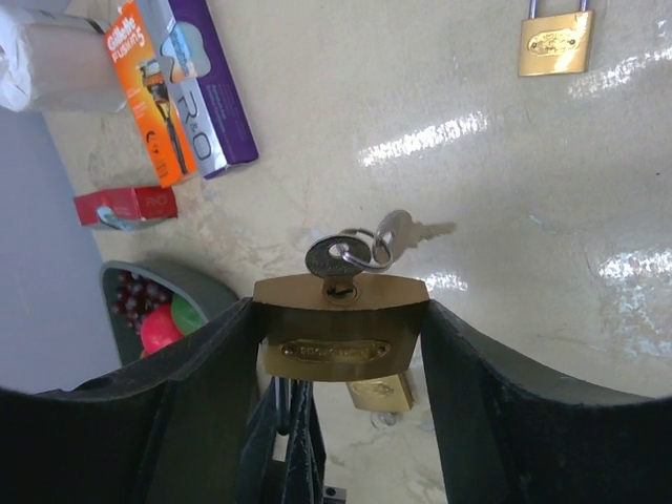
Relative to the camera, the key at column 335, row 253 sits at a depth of 134 millimetres.
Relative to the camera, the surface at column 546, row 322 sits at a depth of 298 millimetres.
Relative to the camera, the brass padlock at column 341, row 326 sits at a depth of 134 millimetres.
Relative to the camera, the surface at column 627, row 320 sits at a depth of 267 millimetres.
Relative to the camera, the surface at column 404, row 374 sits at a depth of 390 millimetres.
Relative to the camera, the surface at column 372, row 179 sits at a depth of 343 millimetres.
